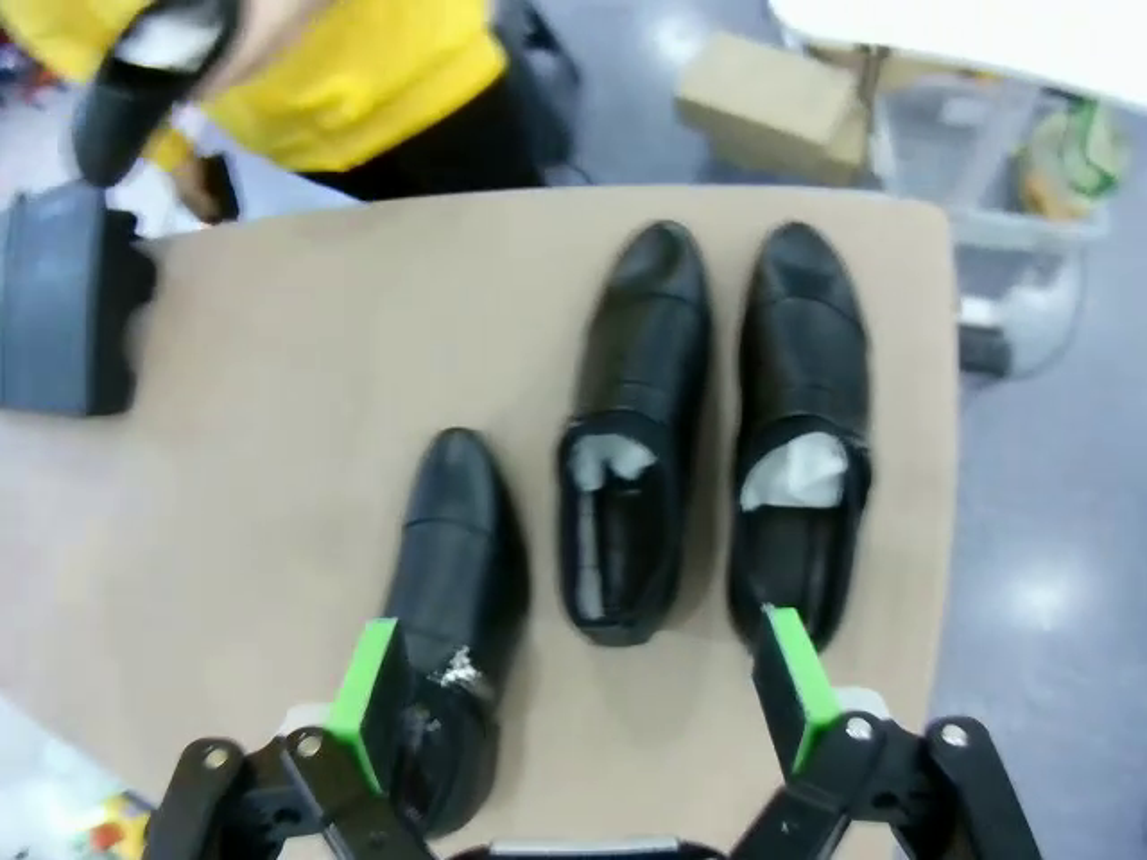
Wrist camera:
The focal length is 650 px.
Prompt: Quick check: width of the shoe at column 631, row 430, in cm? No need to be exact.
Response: 7 cm

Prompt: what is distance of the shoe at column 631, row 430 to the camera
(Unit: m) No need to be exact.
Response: 0.33 m

